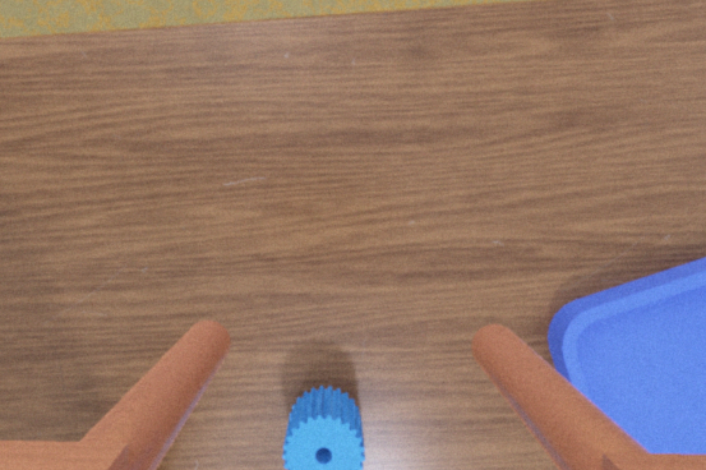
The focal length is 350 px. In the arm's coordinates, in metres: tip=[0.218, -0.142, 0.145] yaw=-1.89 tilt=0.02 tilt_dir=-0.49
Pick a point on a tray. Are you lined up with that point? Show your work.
Tray: at (660, 355)
Spot straight below the gripper: (344, 275)
Error right in the picture ≈ 0.159 m
Error up in the picture ≈ -0.038 m
Picture right, in the arm's axes = (cos(yaw), sin(yaw)) = (cos(-1.89), sin(-1.89)) = (-0.314, -0.949)
Picture up, in the arm's axes = (-sin(yaw), cos(yaw)) = (0.949, -0.314)
Move = error right * picture right + error up * picture up = 0.159 * (-0.314, -0.949) + (-0.038) * (0.949, -0.314) = (-0.086, -0.139) m
Goal = tip + move = (0.218, -0.142) + (-0.086, -0.139) = (0.132, -0.281) m
Distance to move = sqrt((-0.086)^2 + (-0.139)^2) = 0.163 m
Lined up (within 0.02 m)? 0.163 >= 0.02, so no
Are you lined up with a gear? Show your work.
Gear: at (331, 431)
Spot straight below the gripper: (344, 275)
Error right in the picture ≈ -0.006 m
Error up in the picture ≈ -0.065 m
Picture right, in the arm's axes = (cos(yaw), sin(yaw)) = (cos(-1.89), sin(-1.89)) = (-0.314, -0.949)
Picture up, in the arm's axes = (-sin(yaw), cos(yaw)) = (0.949, -0.314)
Move = error right * picture right + error up * picture up = -0.006 * (-0.314, -0.949) + (-0.065) * (0.949, -0.314) = (-0.060, 0.026) m
Goal = tip + move = (0.218, -0.142) + (-0.060, 0.026) = (0.158, -0.116) m
Distance to move = sqrt((-0.060)^2 + 0.026^2) = 0.065 m
Lined up (within 0.02 m)? 0.065 >= 0.02, so no
